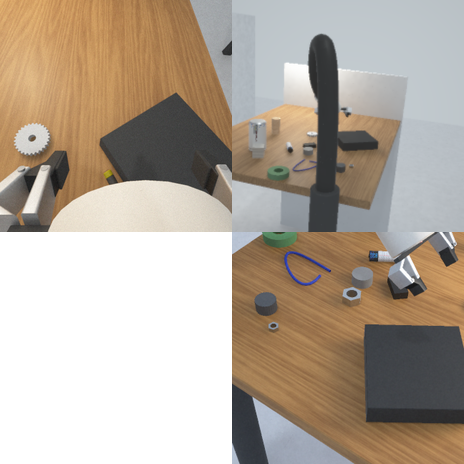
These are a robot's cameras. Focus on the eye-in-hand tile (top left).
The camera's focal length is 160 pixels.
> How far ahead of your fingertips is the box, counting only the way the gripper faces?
9.7 centimeters
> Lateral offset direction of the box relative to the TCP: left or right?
right
